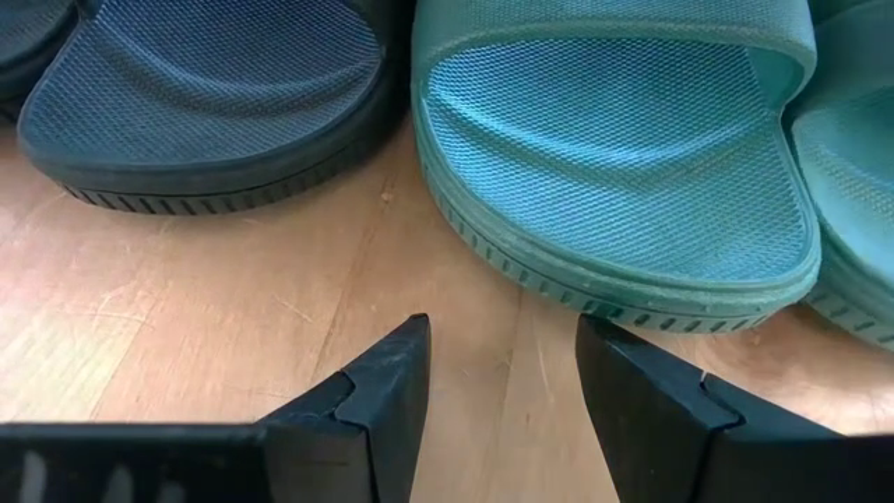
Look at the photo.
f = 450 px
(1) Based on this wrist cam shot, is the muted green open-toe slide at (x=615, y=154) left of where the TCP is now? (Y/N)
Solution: N.
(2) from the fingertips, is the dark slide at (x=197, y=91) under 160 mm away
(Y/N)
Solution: Y.
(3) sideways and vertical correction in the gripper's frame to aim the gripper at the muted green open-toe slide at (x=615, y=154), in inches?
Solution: 1.1 in to the right, then 1.6 in up.
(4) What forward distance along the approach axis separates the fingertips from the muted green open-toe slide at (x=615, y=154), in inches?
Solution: About 0.5 in.
